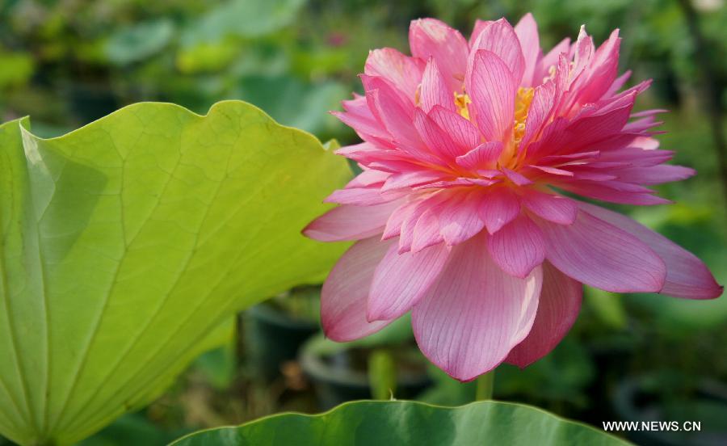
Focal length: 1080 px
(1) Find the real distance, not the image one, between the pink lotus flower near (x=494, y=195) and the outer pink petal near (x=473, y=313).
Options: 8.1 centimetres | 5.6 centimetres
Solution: 5.6 centimetres
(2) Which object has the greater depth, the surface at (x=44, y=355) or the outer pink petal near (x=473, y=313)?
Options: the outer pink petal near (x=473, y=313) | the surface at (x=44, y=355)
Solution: the surface at (x=44, y=355)
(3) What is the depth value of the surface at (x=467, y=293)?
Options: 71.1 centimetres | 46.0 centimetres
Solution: 46.0 centimetres
